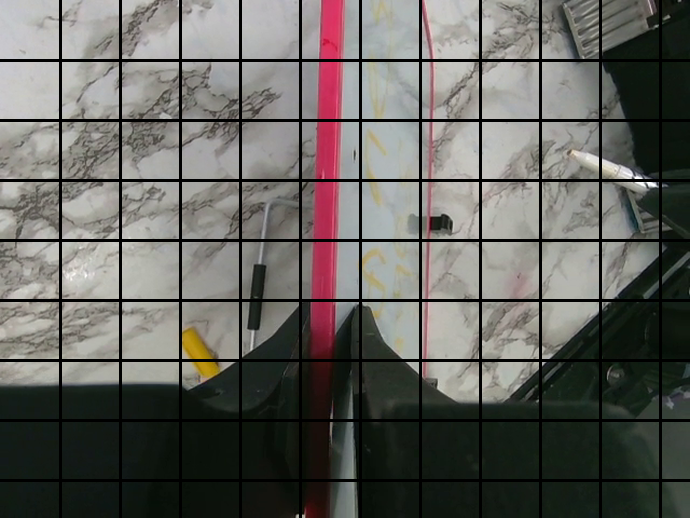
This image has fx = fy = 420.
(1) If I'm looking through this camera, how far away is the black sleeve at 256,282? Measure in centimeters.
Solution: 34.2 cm
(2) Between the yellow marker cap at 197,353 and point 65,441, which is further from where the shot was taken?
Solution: The yellow marker cap at 197,353
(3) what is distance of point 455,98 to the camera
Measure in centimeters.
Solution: 41.2 cm
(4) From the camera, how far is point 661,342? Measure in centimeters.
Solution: 50.4 cm
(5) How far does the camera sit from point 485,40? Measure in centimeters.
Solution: 42.3 cm
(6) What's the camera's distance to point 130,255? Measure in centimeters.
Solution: 31.0 cm
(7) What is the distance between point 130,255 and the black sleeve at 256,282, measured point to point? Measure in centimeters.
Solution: 9.6 cm
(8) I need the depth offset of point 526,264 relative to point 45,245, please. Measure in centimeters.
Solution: 16.6 cm
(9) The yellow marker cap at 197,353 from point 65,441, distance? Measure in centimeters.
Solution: 30.7 cm
